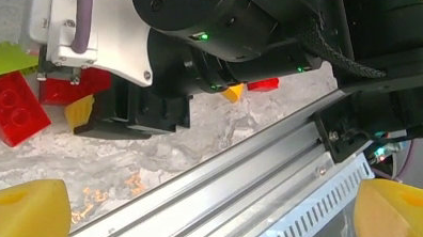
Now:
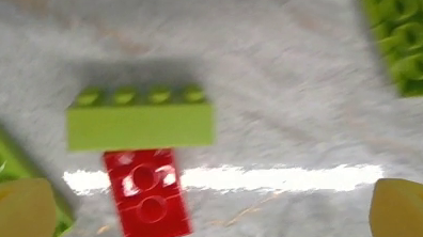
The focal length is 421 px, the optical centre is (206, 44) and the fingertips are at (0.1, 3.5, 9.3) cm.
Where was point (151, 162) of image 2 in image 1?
[10, 84]
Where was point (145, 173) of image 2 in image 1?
[9, 94]
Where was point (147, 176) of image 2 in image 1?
[12, 95]
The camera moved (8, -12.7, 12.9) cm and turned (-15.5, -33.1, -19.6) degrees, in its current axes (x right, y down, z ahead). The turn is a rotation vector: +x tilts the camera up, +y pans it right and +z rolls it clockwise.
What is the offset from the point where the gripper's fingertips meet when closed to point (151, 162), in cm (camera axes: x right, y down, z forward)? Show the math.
Same point in image 1: (10, 84)
Lens distortion: small
Without the rotation = (10, 84) rotated by (15.5, 33.1, 19.6) degrees = (279, -54)
Shift in y = -54 - 162 = -216 px
Pixels from centre = -54 - 44 = -98 px
Depth = (focal length * move down - pixels from centre * move ahead) / shift = (421 * (-12.7) - (-98) * 12.9) / (-216) = (-5346.7 - (-1264.2)) / (-216) = -4082.5 / (-216) = 18.9 cm
Right of the camera = (x - centre x) * depth / focal length = (151 - 206) * 18.9 / 421 = -2.5 cm
Down from the camera = (y - centre y) * depth / focal length = (162 - 44) * 18.9 / 421 = 5.3 cm
Offset = (right, down, depth) - fingertips = (-2.5, 5.3, 18.9) - (0.1, 3.5, 9.3) = (-2.6, 1.8, 9.6) cm
Between the fingers? no
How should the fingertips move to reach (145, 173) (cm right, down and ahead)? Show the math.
Same point in image 1: (9, 94)
Lens distortion: small
Without the rotation = (9, 94) rotated by (15.5, 33.1, 19.6) degrees = (276, -45)
Shift in y = -45 - 173 = -218 px
Pixels from centre = -45 - 44 = -89 px
Depth = (focal length * move down - pixels from centre * move ahead) / shift = (421 * (-12.7) - (-89) * 12.9) / (-218) = (-5346.7 - (-1148.1)) / (-218) = -4198.6 / (-218) = 19.3 cm
Right of the camera = (x - centre x) * depth / focal length = (145 - 206) * 19.3 / 421 = -2.8 cm
Down from the camera = (y - centre y) * depth / focal length = (173 - 44) * 19.3 / 421 = 5.9 cm
Offset = (right, down, depth) - fingertips = (-2.8, 5.9, 19.3) - (0.1, 3.5, 9.3) = (-2.9, 2.4, 10.0) cm
Between the fingers? no
